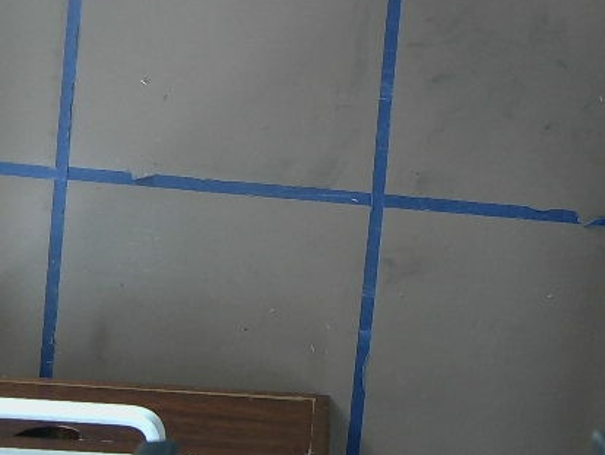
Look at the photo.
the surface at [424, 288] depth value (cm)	51
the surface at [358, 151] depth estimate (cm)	51
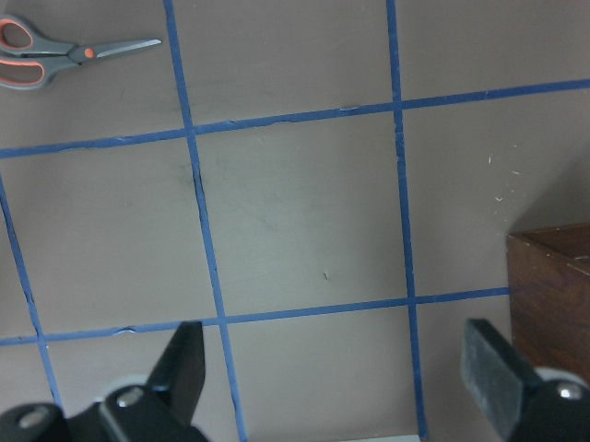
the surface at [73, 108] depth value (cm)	49
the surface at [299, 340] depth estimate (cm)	55
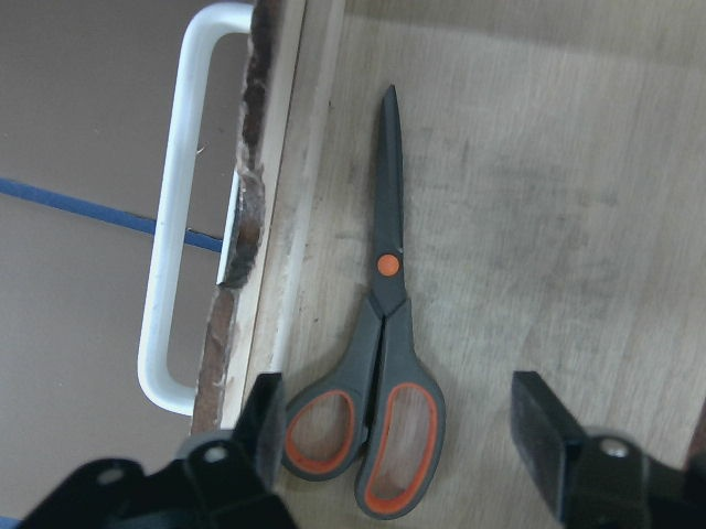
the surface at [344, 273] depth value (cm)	24
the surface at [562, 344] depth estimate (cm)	24
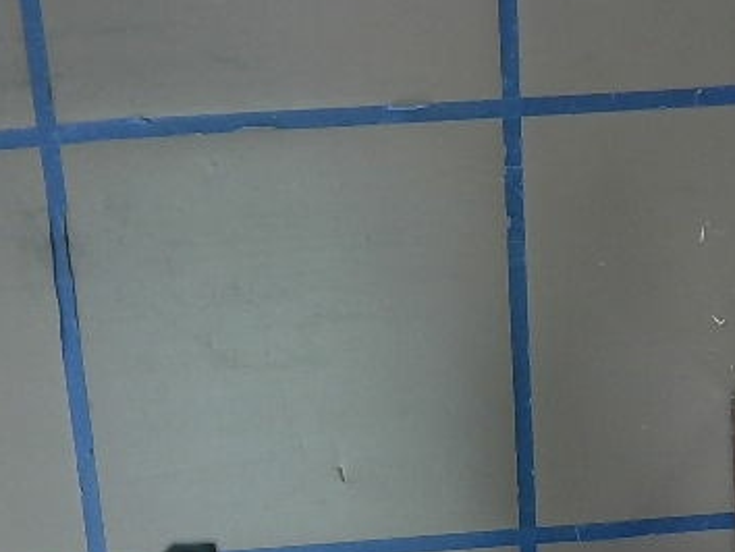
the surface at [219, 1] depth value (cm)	50
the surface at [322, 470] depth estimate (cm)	53
